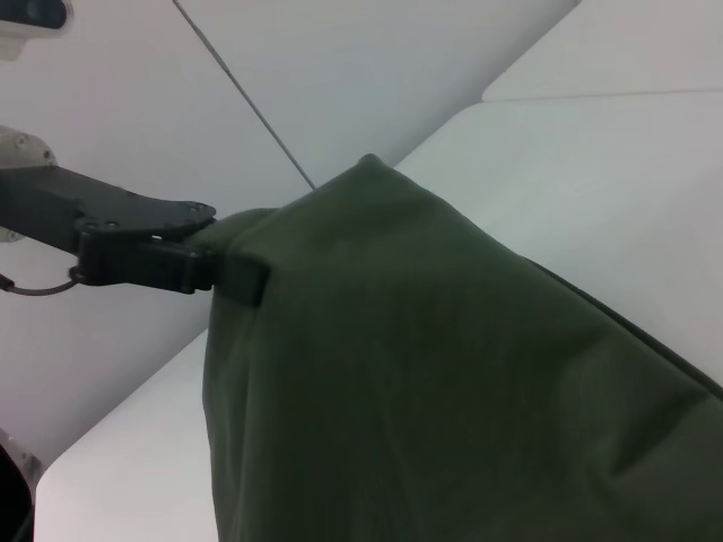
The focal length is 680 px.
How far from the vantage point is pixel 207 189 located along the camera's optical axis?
2.329 feet

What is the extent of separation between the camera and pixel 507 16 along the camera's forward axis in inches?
31.22

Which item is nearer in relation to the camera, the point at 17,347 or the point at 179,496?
the point at 179,496

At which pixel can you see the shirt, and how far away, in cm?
(452, 374), 31.8 cm

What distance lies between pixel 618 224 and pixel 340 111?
15.43 inches

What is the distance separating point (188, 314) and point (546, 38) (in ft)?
1.64

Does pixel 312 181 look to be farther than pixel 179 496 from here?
Yes

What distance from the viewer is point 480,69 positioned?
795 mm

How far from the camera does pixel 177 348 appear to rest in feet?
2.37

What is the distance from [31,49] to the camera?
61.5 cm

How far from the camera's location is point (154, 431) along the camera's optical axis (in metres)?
0.59

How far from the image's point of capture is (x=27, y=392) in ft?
2.23

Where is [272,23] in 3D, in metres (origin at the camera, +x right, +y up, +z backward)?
(-0.096, 0.254, -0.694)

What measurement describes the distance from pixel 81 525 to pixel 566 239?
1.387 feet

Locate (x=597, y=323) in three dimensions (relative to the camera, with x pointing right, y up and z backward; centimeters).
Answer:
(10.2, -2.2, -30.7)

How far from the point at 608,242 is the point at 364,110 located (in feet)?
1.30

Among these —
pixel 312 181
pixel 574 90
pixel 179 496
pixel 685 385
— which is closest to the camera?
pixel 685 385

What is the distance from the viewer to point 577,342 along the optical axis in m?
0.30
